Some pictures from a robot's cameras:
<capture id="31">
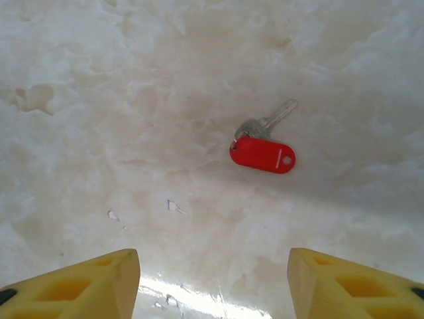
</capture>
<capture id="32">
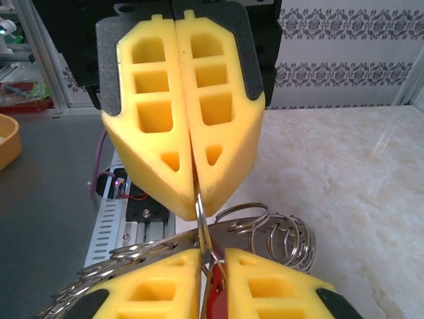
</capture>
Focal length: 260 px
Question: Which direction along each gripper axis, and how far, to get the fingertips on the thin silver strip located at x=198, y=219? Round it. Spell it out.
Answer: left zero centimetres, up two centimetres and back one centimetre

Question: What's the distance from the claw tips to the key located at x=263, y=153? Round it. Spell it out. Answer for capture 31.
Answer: eleven centimetres

